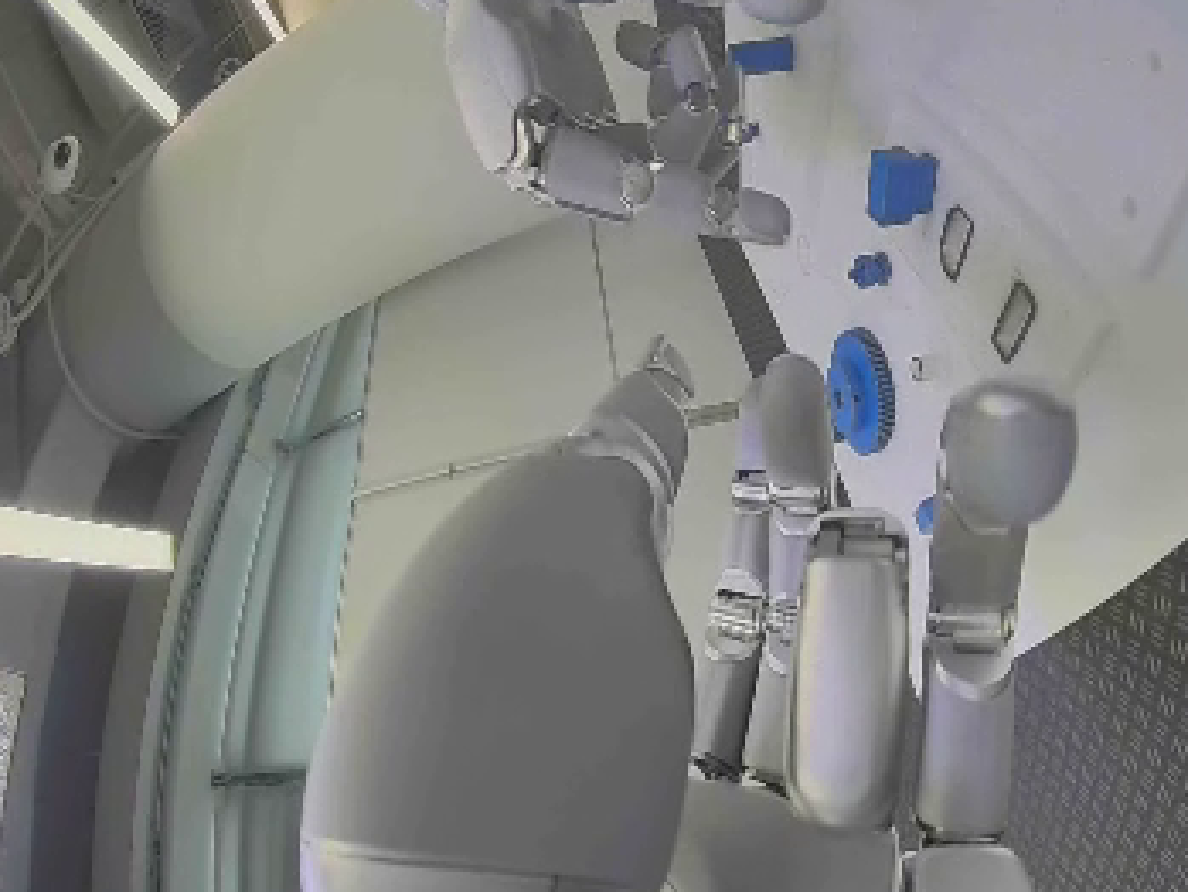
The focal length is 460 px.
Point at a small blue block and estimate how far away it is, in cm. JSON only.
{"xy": [900, 182], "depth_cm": 13.7}
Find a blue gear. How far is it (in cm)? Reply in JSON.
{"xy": [859, 372], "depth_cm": 21.7}
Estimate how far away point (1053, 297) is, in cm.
10.1
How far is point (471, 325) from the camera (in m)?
1.444
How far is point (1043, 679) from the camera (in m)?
0.151
